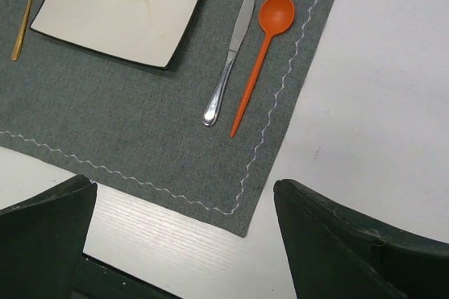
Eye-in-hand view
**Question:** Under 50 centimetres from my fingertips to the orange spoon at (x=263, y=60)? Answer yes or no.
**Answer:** Yes.

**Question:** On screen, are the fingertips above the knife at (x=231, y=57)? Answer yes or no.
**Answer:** No.

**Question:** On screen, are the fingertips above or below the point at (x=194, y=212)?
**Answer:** Above.

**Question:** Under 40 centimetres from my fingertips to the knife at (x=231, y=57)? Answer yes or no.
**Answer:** Yes.

